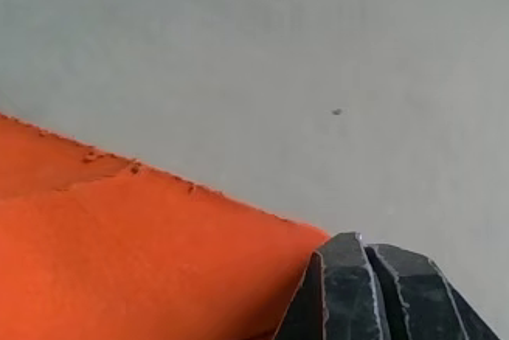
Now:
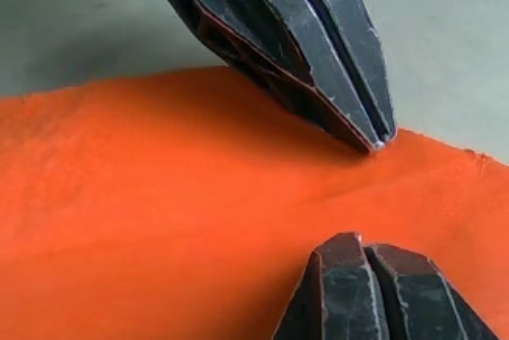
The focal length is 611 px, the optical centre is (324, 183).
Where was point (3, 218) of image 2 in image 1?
out of view
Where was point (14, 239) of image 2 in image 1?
out of view
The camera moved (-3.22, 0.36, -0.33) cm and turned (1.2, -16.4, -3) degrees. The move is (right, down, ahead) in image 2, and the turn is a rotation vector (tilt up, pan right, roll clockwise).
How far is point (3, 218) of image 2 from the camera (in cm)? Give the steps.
In image 1: out of view, so can't triangulate
Estimated depth ≈ 11.0 cm
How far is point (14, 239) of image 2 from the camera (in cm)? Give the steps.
In image 1: out of view, so can't triangulate
Estimated depth ≈ 10.7 cm
